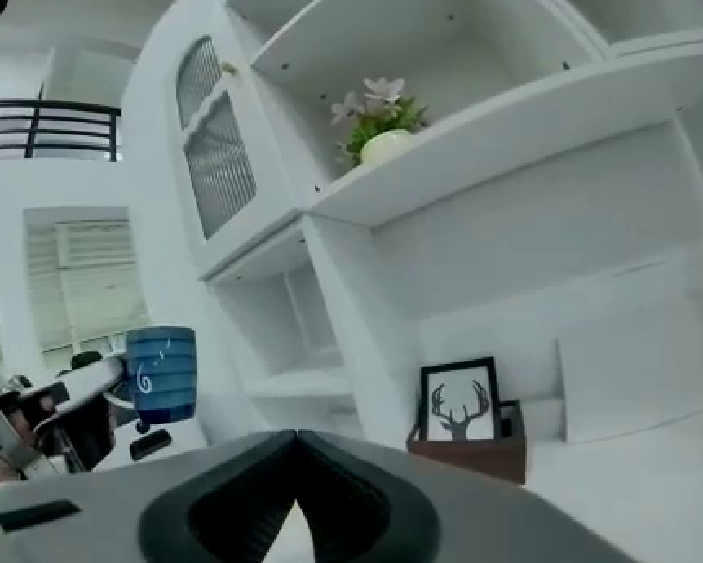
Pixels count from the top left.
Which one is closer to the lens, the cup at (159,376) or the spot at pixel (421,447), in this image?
the cup at (159,376)

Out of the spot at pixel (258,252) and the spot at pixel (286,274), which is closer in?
the spot at pixel (258,252)

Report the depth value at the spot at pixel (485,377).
0.437 m

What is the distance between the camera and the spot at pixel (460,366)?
0.474 m

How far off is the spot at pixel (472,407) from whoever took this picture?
0.418 m

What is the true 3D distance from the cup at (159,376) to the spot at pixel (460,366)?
0.508 m

